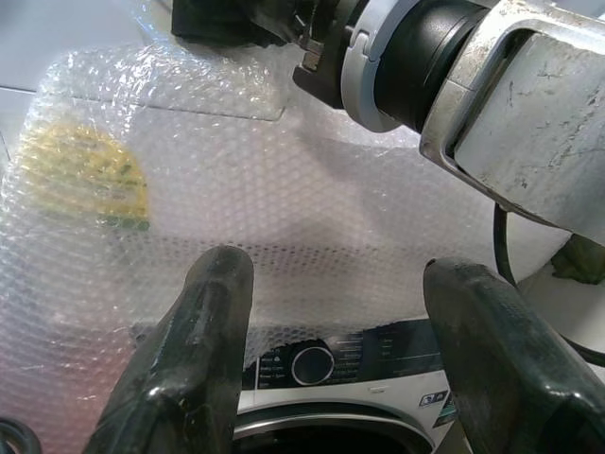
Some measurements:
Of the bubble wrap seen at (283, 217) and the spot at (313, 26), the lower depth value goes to the spot at (313, 26).
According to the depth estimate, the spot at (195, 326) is 0.065 m from the camera.
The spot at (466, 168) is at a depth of 0.117 m.
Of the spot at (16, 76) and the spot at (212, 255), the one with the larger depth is the spot at (16, 76).
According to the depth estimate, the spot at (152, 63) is 0.223 m from the camera.
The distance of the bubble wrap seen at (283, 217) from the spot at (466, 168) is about 0.189 m.
